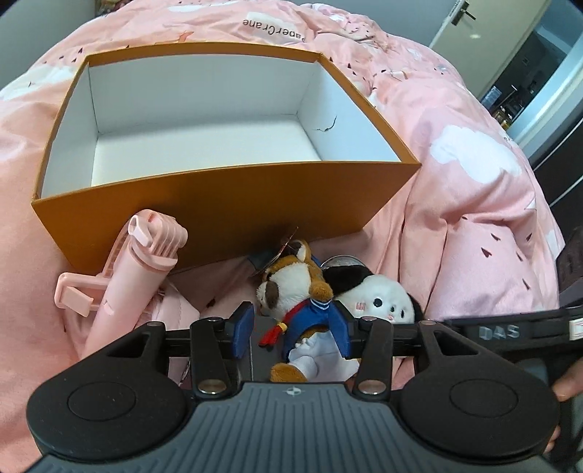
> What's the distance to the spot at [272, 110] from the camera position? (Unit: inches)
roughly 13 in
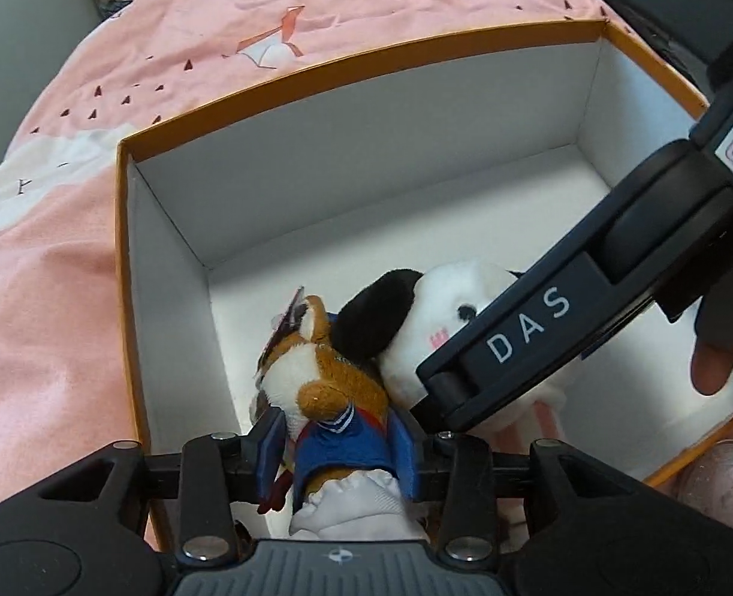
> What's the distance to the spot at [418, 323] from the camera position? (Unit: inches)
roughly 6 in
